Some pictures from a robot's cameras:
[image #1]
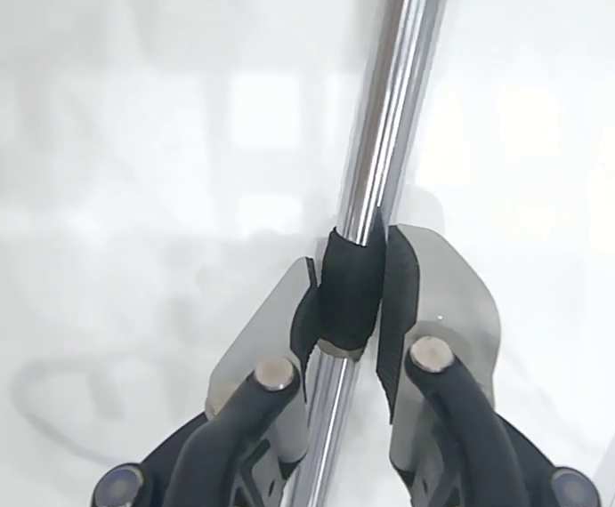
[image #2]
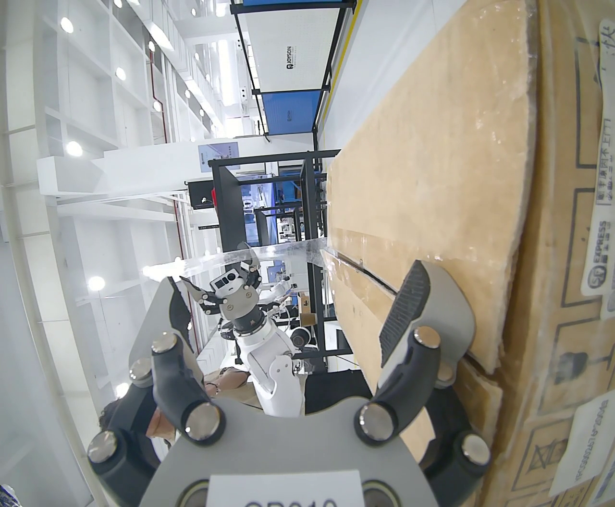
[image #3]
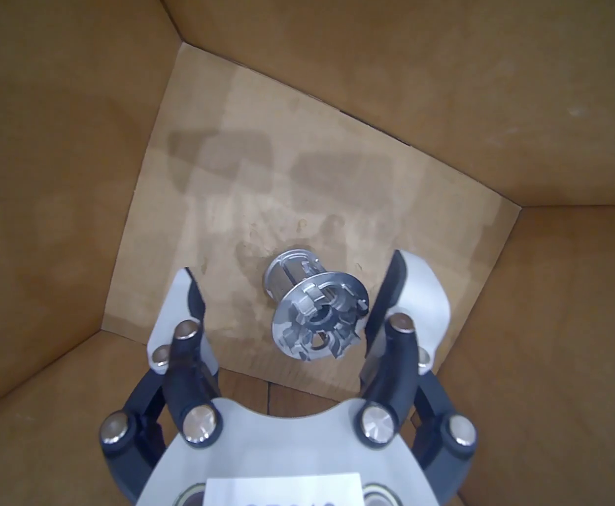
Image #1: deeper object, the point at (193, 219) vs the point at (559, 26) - The point at (193, 219).
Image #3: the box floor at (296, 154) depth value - 182 millimeters.
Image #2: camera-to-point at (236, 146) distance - 3083 millimeters.
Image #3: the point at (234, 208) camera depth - 185 millimeters.
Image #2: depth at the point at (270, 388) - 426 millimeters.
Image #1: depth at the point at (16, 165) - 152 millimeters.
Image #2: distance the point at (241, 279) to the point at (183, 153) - 3313 millimeters.
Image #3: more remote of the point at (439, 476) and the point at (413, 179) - The point at (413, 179).
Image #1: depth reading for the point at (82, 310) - 170 millimeters.
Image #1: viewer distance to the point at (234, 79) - 134 millimeters.
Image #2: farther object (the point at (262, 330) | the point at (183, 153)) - The point at (183, 153).
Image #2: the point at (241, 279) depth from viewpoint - 392 millimeters.
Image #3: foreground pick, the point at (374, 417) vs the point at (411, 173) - The point at (374, 417).
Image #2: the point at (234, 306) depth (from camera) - 387 millimeters.
